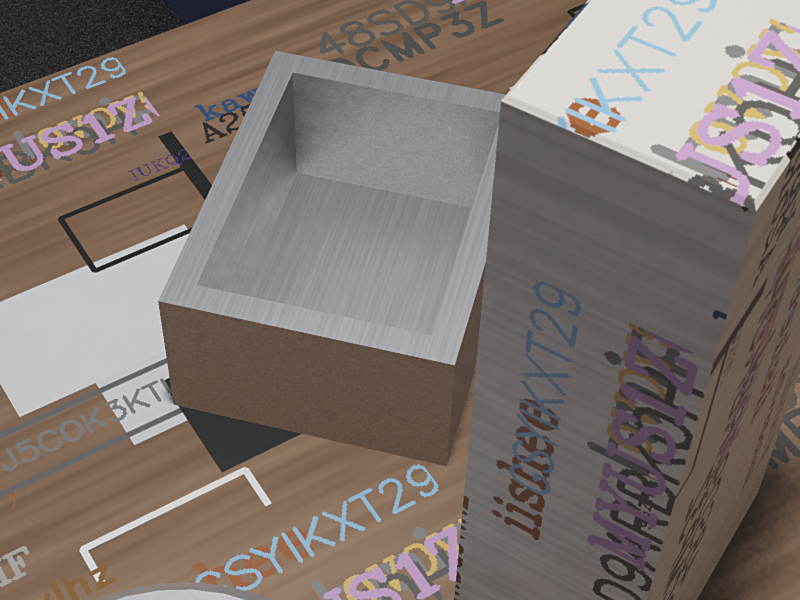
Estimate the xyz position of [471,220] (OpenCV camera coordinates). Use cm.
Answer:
(1.7, -1.9, 38.7)

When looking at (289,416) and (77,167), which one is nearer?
(289,416)

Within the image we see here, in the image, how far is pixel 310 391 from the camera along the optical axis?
0.380m

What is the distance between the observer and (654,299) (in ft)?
0.747

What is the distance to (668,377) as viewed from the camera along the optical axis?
9.35 inches

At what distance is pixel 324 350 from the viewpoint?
14.41 inches

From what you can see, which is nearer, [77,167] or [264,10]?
[77,167]

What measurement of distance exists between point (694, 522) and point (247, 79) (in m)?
0.234

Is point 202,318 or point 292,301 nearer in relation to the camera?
point 202,318

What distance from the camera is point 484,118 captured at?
0.414m

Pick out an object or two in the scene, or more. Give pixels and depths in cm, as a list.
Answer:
- tray (346,240): 43.2 cm

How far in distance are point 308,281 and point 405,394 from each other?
6.4 centimetres

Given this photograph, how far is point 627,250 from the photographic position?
0.224m

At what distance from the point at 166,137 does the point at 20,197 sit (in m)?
0.046

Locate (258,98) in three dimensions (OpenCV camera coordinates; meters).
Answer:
(-0.037, -0.052, 0.413)

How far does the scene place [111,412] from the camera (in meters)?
0.397

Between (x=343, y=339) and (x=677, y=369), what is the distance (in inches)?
5.42

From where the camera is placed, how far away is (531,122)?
0.713 feet
